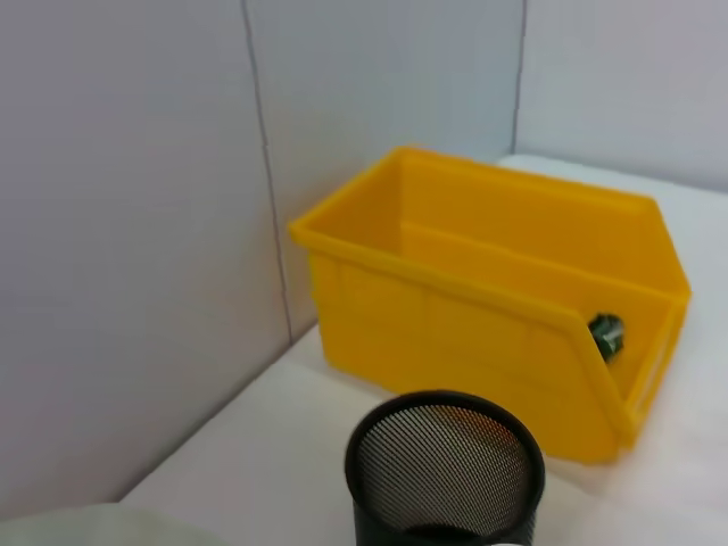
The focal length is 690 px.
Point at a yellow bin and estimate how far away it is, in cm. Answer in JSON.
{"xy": [496, 292], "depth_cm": 36.6}
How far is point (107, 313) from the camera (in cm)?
37.0
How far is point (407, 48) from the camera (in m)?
0.551
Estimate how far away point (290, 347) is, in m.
0.531
